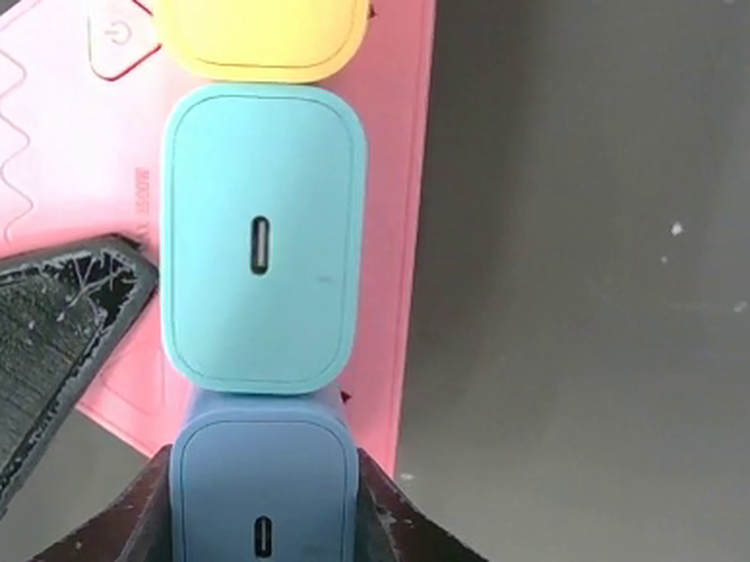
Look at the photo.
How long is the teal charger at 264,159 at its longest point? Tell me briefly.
The maximum extent of the teal charger at 264,159 is roughly 4.0 centimeters.

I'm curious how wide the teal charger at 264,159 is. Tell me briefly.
The physical width of the teal charger at 264,159 comes out to 2.6 centimeters.

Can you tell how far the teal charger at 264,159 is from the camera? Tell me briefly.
The estimated depth of the teal charger at 264,159 from the camera is 9.6 centimeters.

